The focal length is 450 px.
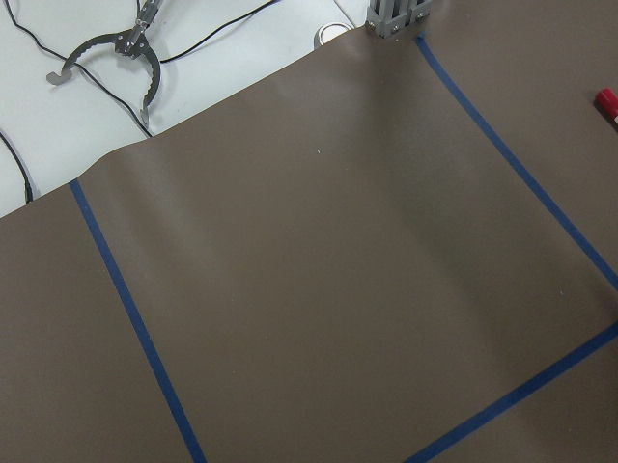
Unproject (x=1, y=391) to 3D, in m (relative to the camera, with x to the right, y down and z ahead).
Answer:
(-0.285, 0.147, 0.413)

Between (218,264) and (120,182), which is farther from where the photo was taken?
(120,182)

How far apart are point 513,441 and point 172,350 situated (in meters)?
0.308

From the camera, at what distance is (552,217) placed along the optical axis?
0.432 metres

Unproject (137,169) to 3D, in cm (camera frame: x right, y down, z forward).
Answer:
(-18.0, -6.8, 47.2)

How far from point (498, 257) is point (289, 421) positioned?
244 millimetres

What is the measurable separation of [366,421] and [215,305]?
0.563ft

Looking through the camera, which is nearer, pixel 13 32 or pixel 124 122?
pixel 124 122

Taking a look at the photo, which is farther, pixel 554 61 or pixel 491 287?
pixel 554 61

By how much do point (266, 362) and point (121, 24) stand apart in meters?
0.552

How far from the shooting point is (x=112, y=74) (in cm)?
63.7

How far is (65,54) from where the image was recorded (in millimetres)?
653

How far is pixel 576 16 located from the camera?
19.64 inches

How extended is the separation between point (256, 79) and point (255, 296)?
13.33 inches

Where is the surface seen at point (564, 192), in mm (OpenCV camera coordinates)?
(250, -40, 439)

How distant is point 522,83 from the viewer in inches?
18.80

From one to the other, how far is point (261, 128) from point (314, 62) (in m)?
0.099

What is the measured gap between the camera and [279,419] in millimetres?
392

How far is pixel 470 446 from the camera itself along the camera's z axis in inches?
14.86

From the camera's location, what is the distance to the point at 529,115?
0.466 meters

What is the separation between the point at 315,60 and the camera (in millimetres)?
499

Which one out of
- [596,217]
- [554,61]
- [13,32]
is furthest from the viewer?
[13,32]

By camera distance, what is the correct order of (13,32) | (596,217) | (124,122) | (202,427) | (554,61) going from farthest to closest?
1. (13,32)
2. (124,122)
3. (554,61)
4. (596,217)
5. (202,427)
